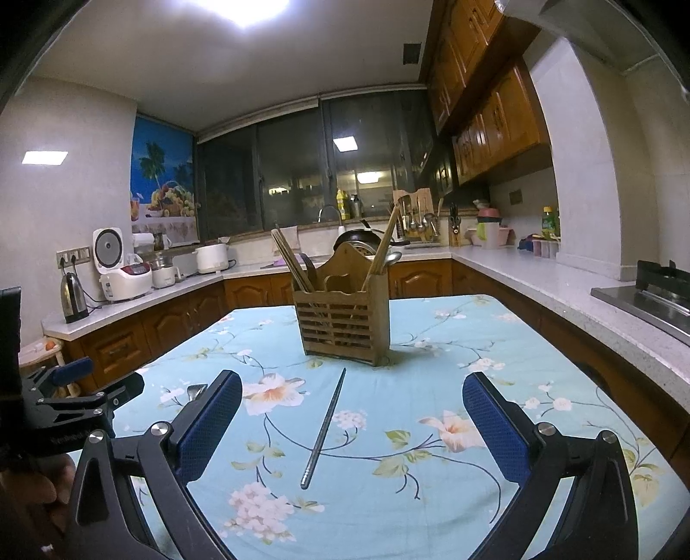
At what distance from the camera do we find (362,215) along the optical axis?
1.974 metres

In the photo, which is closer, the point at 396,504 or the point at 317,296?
the point at 396,504

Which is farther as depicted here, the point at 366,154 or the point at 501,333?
the point at 366,154

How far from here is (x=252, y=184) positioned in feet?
7.034

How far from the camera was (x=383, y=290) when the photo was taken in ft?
1.330

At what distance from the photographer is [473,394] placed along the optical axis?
94 millimetres

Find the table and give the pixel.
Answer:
[517, 398]

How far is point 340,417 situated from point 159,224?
2226 millimetres

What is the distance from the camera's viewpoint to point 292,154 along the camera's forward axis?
6.712 feet

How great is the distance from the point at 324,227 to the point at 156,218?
1.411 metres

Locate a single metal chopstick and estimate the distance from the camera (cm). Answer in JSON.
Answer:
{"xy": [324, 429], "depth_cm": 26.3}

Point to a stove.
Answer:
[647, 297]

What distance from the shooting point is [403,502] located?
0.159 m

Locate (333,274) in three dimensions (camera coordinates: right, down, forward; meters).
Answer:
(-0.030, -0.038, 0.468)

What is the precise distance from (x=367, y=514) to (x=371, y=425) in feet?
0.376

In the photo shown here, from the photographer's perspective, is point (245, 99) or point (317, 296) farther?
point (245, 99)

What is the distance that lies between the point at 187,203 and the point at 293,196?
3.452ft

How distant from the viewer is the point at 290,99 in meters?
1.856

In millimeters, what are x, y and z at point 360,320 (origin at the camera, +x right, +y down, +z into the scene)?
(15, 36, 393)

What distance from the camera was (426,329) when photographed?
19.87 inches
